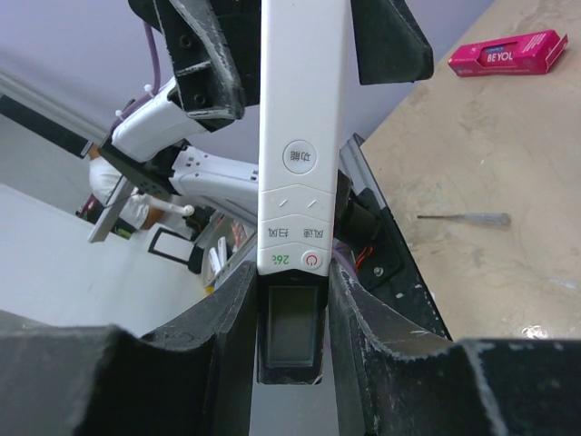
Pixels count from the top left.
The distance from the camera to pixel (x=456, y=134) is 0.523 m.
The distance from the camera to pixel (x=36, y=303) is 2.109 m.
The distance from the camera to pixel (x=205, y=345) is 0.060 m.
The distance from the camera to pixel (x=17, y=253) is 2.139 m.
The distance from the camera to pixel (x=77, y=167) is 2.529 m.
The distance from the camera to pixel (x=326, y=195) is 0.131 m.
